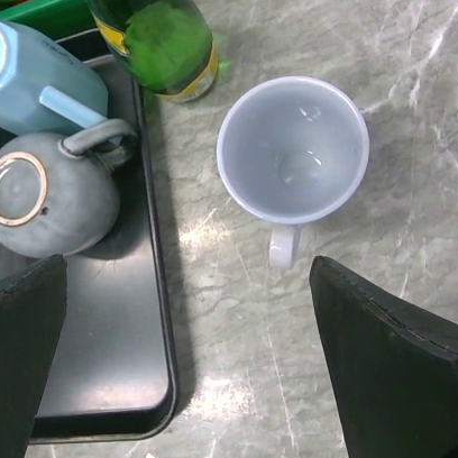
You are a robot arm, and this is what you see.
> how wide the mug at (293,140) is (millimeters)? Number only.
85
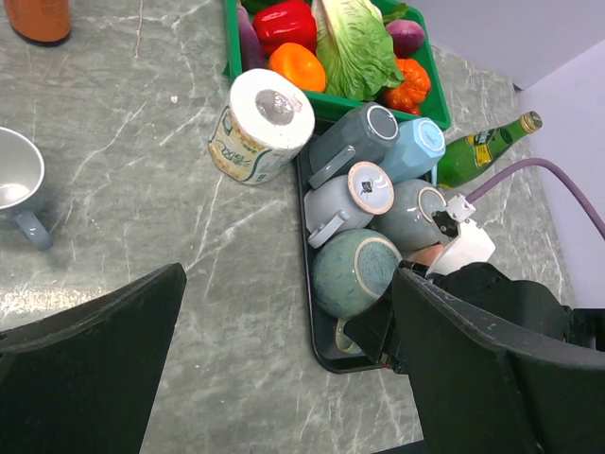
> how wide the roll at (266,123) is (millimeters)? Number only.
93
